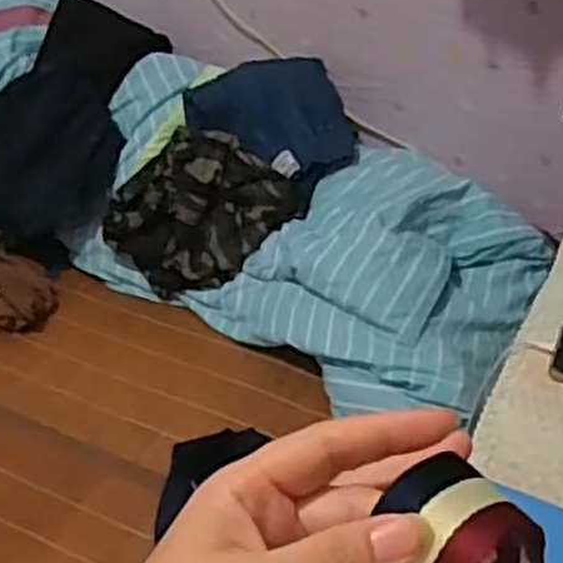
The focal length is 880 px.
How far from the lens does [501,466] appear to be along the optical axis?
31.59 inches

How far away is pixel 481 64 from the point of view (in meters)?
1.457

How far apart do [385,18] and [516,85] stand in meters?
0.245

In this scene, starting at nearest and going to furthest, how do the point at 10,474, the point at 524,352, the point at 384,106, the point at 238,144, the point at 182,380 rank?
the point at 524,352 → the point at 10,474 → the point at 182,380 → the point at 238,144 → the point at 384,106

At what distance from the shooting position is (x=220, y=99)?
4.890 feet

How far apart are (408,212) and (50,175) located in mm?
615

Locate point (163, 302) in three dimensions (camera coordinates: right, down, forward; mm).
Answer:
(-200, 35, 1490)

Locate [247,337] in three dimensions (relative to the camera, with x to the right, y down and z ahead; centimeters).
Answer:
(-5.4, 8.7, 137.8)

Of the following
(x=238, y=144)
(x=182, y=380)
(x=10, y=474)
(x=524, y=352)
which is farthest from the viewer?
(x=238, y=144)

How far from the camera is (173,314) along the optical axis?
146.8 centimetres

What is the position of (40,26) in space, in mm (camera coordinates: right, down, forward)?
(-444, -470, 1638)

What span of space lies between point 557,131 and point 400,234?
0.388m

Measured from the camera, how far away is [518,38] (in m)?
1.403

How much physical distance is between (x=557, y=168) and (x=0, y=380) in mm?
976

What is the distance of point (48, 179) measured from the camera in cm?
151.3

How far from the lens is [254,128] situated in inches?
57.76

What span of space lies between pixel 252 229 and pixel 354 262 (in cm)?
22.0

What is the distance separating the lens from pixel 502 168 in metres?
1.536

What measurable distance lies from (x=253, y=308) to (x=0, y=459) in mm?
436

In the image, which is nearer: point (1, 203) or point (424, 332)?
point (424, 332)

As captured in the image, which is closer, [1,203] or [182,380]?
[182,380]

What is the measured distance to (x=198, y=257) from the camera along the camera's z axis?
145.9 cm

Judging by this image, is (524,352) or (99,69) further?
(99,69)
